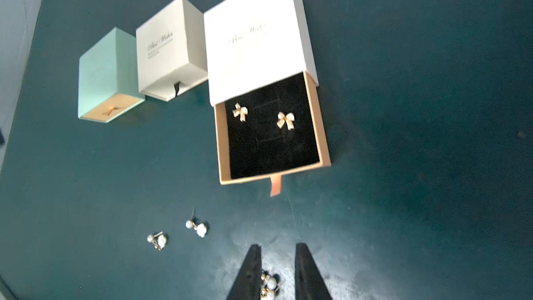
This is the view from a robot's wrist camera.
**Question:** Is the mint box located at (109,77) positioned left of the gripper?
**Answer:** yes

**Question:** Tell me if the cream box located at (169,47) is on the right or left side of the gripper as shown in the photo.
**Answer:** left

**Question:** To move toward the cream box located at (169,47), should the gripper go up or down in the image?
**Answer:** up

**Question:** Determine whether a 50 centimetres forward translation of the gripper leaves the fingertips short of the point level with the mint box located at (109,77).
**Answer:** no

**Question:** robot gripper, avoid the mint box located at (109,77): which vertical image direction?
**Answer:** down

